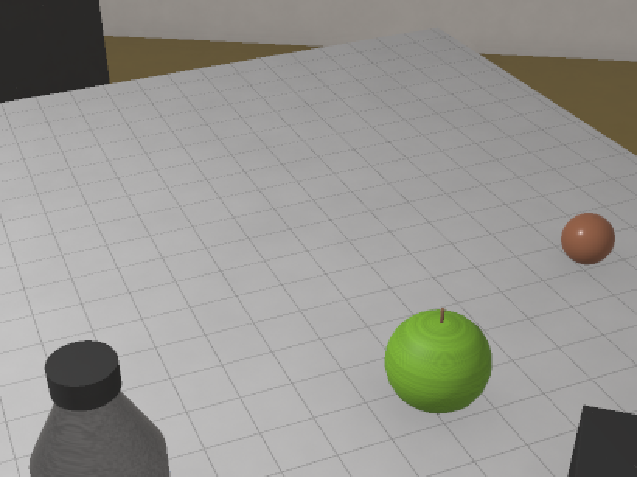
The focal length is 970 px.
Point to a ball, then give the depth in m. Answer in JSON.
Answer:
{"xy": [588, 238], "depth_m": 0.745}

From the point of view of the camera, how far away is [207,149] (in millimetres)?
940

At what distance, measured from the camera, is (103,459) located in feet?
1.288

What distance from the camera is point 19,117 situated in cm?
100.6

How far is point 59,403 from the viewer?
38.6 centimetres

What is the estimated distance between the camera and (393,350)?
60.4 centimetres

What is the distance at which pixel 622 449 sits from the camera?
1.643 ft

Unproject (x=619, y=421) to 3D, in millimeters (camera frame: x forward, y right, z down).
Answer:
(519, 159, 98)

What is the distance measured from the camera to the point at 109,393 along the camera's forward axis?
38.8 centimetres

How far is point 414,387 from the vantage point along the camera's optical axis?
1.943ft
